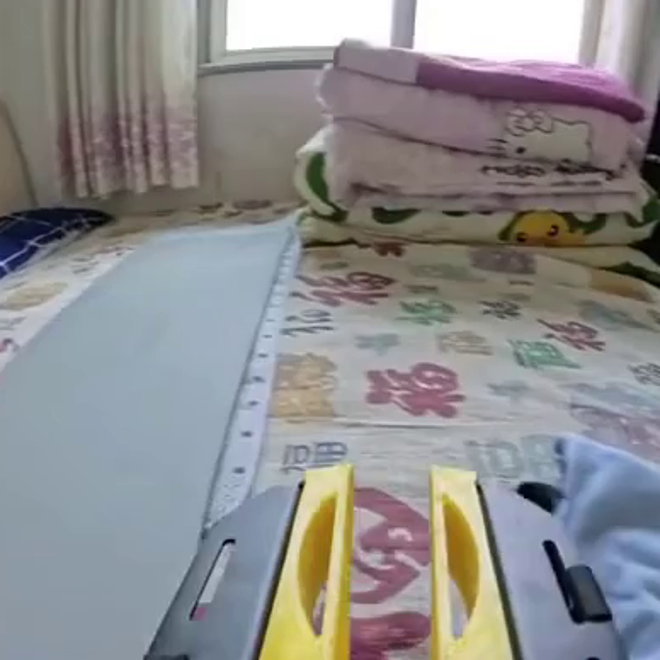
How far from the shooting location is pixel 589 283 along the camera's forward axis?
1.177 meters

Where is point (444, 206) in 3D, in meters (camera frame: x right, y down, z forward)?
(0.292, -0.337, 1.272)

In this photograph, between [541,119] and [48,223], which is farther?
[48,223]

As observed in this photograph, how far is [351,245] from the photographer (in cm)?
138.2

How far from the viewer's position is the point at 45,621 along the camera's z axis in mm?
341

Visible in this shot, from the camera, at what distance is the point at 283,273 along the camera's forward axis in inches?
46.38

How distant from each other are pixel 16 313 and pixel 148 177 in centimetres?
101.2

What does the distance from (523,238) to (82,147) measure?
178.3 centimetres

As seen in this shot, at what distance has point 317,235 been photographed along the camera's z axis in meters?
1.401

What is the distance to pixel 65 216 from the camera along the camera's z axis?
1.875 m

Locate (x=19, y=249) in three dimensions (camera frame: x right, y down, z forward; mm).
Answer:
(-1084, -352, 1563)

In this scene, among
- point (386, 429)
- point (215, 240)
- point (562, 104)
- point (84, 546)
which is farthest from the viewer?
point (215, 240)

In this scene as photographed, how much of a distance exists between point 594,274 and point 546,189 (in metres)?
0.262

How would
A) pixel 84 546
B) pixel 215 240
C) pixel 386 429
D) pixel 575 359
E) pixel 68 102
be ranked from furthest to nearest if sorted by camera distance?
pixel 68 102, pixel 215 240, pixel 575 359, pixel 386 429, pixel 84 546

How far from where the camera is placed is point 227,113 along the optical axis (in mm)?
1941

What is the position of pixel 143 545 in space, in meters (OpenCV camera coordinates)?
(-0.190, 0.198, 0.424)

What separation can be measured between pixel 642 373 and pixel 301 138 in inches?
63.95

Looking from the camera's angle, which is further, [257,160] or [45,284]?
[257,160]

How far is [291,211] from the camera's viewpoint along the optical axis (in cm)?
187.2

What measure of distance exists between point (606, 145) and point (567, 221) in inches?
9.41

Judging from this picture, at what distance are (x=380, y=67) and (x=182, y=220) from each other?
0.996 metres

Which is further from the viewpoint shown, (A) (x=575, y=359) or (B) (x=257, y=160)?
(B) (x=257, y=160)

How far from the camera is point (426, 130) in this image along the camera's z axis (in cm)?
122.6
